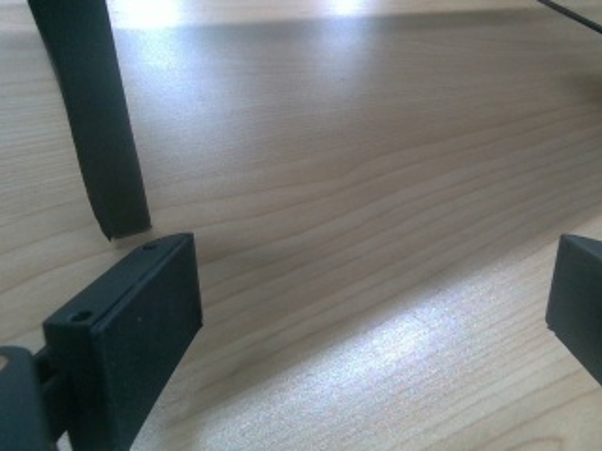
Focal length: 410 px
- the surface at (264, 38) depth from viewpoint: 26cm
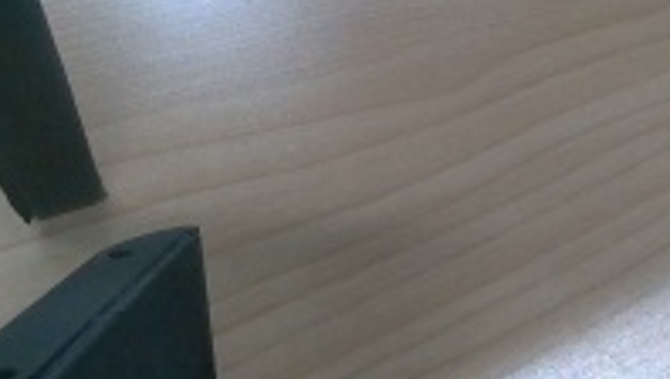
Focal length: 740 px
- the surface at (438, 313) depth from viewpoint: 13cm
